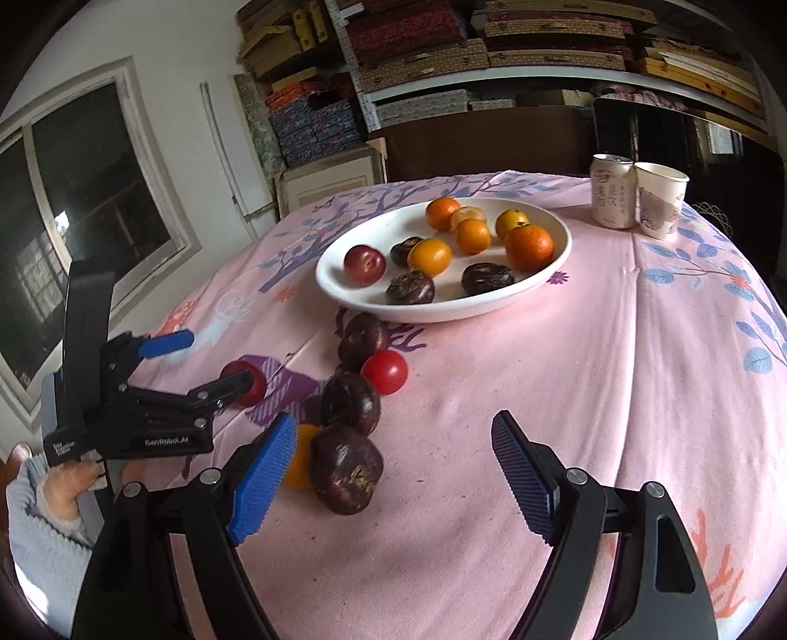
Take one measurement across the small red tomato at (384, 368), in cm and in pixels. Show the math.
Actual size ≈ 2.8 cm
Edges: (372, 355), (402, 386)
Size in pixels = √((402 − 372)² + (386 − 355)²) = 43 px
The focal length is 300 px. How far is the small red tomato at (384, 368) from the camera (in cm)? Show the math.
Distance = focal length × actual size / size in pixels = 300 × 2.8 / 43 = 19.5 cm
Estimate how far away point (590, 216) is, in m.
0.329
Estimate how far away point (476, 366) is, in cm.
20.0
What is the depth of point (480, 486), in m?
0.137
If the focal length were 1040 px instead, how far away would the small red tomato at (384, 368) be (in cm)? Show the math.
Distance = focal length × actual size / size in pixels = 1040 × 2.8 / 43 = 67.7 cm
